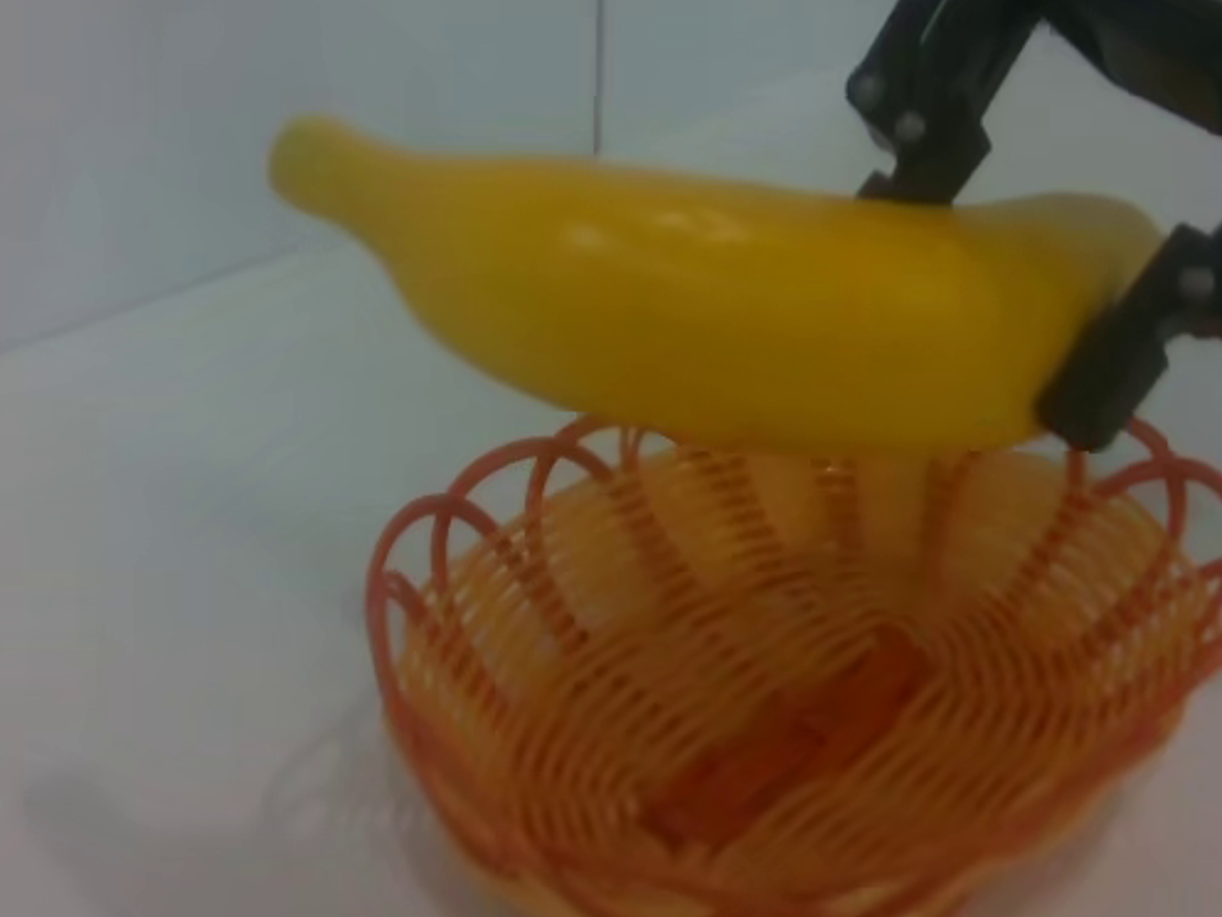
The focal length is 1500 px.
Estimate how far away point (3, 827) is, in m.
0.276
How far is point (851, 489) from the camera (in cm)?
32.5
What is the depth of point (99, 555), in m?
0.362
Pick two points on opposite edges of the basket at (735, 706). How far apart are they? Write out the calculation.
Actual size ~ 12.8 cm
Opposite edges: (379, 689), (1185, 696)
Size in pixels = sqrt((1185 - 379)**2 + (696 - 689)**2) = 806 px
